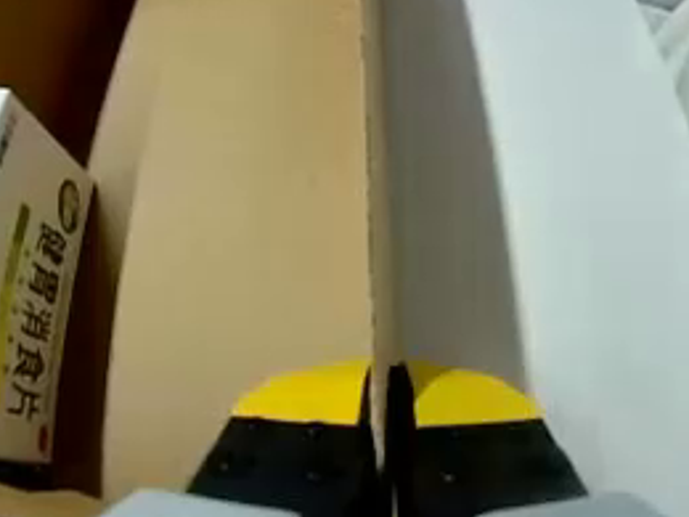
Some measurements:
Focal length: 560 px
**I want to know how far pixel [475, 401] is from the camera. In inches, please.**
About 3.9 in from the camera.

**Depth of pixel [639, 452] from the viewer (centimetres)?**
Estimated at 15.1 cm.

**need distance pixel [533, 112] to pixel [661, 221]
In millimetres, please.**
I'd say 64 mm.

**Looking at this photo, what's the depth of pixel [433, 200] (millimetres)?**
The depth is 193 mm.

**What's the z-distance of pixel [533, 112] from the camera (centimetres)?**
Depth: 19.8 cm.

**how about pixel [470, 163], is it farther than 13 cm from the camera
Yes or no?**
Yes.

